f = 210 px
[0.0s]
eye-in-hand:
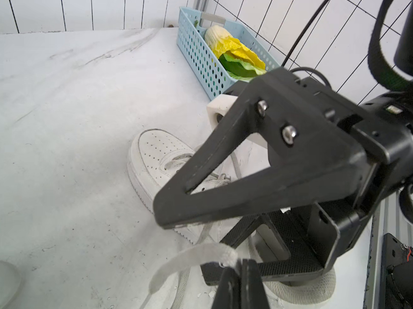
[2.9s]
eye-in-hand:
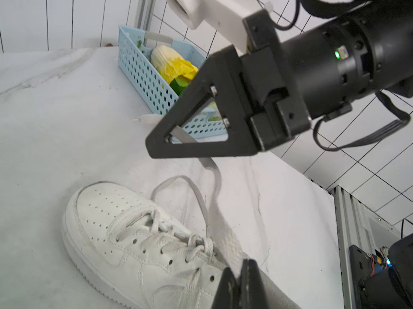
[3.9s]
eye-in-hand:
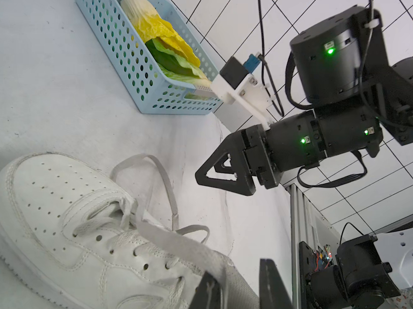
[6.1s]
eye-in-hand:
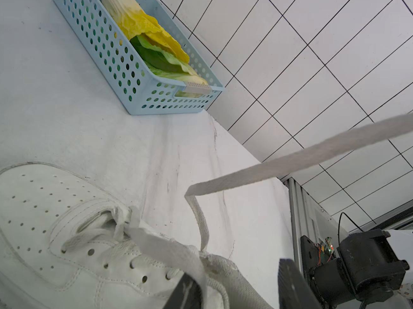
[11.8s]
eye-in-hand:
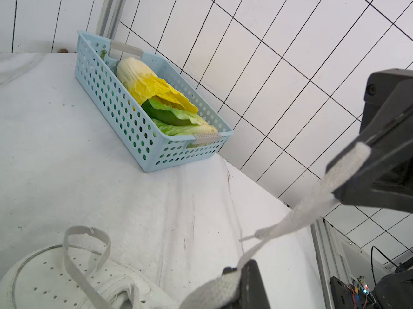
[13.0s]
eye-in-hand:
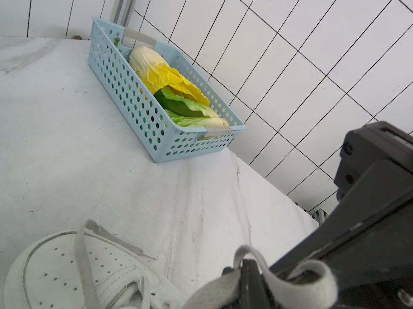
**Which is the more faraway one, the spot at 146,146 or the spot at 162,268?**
spot at 146,146

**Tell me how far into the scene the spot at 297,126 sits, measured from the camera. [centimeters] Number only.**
51.2

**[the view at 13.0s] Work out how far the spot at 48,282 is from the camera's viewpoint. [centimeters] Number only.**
15.5

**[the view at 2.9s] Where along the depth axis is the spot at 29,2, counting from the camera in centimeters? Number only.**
40.7

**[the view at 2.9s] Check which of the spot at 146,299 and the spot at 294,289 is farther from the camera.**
spot at 294,289

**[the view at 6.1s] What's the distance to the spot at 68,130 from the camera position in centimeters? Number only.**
26.7

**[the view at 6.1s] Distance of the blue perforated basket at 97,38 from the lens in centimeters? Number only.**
34.8

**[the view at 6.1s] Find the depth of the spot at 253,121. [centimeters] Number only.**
57.6

